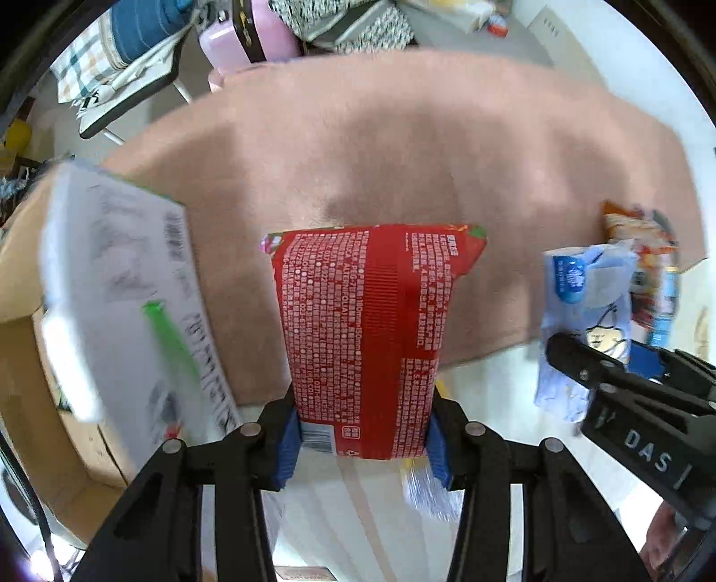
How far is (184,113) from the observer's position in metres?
0.146

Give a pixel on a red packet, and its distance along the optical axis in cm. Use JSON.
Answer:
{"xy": [367, 331], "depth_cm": 8.0}

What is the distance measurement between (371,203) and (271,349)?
12.1cm

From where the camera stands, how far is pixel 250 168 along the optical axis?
0.159m

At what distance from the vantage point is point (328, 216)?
170 mm

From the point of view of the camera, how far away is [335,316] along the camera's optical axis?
0.080 meters

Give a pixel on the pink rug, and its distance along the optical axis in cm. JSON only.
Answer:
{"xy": [402, 147], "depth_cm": 16.1}

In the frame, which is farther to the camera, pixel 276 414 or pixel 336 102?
pixel 336 102

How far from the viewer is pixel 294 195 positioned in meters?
0.165

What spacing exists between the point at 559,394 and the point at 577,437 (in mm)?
159

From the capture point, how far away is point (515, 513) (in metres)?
0.226

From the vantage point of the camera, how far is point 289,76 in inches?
5.83

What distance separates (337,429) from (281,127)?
18.4cm

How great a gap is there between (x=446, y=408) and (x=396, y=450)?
0.085ft

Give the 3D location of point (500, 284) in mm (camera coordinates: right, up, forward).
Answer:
(104, 13, 184)

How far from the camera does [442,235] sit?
82mm

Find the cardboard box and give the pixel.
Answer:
[27, 277]

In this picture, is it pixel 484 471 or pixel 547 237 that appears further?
pixel 547 237

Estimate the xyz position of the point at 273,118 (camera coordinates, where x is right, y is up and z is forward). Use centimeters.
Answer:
(-6.1, 13.0, 15.3)

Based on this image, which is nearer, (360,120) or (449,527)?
(360,120)
